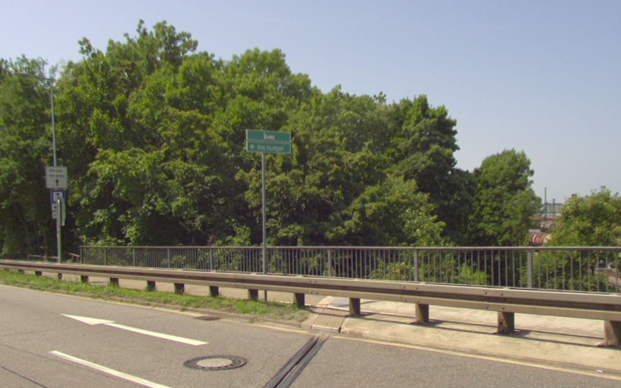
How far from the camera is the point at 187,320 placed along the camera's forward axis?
33.8 ft

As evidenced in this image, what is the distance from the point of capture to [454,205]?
50.5 m

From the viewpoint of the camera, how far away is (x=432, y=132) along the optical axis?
172 ft

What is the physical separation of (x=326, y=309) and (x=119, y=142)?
1762 cm

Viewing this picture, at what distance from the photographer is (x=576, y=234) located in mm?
35100

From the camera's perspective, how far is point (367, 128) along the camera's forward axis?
5794 cm

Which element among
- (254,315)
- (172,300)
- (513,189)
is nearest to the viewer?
(254,315)

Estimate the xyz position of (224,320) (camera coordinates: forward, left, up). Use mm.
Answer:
(10253, 1637, -2329)

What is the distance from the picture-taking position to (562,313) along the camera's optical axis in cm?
701

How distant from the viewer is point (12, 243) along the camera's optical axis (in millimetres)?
36147

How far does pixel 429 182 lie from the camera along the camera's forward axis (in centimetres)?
5176

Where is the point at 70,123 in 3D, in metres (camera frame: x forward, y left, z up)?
(25.83, 11.39, 3.28)

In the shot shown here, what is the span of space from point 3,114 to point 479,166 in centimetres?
5799

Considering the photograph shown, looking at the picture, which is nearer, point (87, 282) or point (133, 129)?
point (87, 282)

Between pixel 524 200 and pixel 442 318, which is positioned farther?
pixel 524 200

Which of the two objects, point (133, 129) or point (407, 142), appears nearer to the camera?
point (133, 129)

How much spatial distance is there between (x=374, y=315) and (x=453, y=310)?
1.36 meters

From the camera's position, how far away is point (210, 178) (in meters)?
20.5

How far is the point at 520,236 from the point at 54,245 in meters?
48.2

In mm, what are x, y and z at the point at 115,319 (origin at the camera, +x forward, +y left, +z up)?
(10465, 3819, -2382)

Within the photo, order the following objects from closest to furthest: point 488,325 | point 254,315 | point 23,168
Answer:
point 488,325, point 254,315, point 23,168

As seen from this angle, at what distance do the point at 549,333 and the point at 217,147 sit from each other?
15393 mm

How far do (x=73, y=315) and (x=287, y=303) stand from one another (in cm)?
454
